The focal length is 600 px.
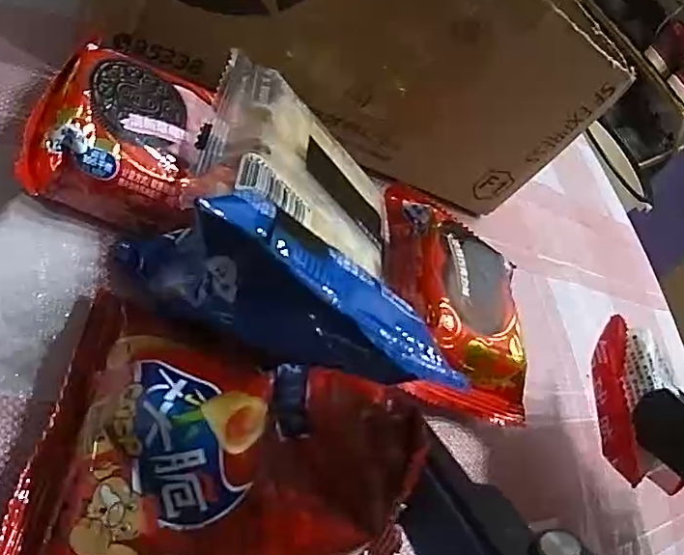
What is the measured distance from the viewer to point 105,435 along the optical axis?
110mm

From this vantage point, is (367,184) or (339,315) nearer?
(339,315)

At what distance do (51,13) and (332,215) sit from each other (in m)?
0.148

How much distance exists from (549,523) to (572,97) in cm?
17.7

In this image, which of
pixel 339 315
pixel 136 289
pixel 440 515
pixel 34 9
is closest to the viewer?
pixel 440 515

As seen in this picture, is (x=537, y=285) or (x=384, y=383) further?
(x=537, y=285)

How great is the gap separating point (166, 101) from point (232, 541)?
12.7 cm

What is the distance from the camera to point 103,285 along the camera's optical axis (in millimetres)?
162

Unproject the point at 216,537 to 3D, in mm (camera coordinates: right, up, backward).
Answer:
(-21, -49, -103)

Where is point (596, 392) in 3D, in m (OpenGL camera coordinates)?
(0.104, -0.044, -0.218)

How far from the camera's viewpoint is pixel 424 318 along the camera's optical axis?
0.641 ft

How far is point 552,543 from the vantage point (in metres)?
0.080

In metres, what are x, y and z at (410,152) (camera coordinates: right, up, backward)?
(0.030, 0.051, -0.249)

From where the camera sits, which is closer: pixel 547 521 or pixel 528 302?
pixel 547 521

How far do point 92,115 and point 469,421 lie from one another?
6.95 inches

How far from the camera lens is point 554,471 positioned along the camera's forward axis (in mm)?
255

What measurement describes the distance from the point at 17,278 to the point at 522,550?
0.462 feet

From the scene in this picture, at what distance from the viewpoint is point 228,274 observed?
0.383 ft

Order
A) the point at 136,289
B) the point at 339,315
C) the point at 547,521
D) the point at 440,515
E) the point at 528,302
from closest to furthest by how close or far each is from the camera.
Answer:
the point at 440,515 → the point at 339,315 → the point at 136,289 → the point at 547,521 → the point at 528,302

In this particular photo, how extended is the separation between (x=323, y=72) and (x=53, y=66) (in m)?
0.101

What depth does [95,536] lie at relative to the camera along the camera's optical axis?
10.1 centimetres

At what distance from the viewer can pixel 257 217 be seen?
0.390ft

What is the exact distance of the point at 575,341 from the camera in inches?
12.78
